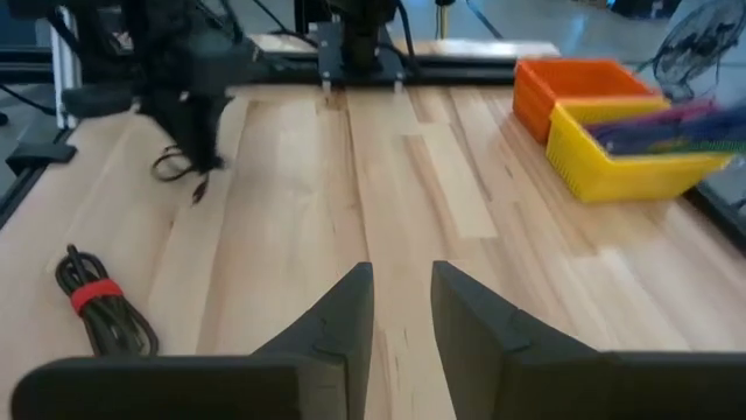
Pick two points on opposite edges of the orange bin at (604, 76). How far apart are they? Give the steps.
Physical size ≈ 16.0 cm
Edge pixels: (514, 110), (619, 64)
Size in the image = sqrt((619 - 514)^2 + (110 - 64)^2) = 115 px
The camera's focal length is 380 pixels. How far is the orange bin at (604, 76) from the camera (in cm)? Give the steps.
Depth = focal length * physical size / size in the image = 380 * 16.0 / 115 = 52.9 cm
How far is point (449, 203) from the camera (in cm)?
40.9
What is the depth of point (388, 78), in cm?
55.5
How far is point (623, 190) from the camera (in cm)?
40.7
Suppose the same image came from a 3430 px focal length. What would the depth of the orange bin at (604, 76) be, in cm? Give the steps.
Depth = focal length * physical size / size in the image = 3430 * 16.0 / 115 = 477.2 cm
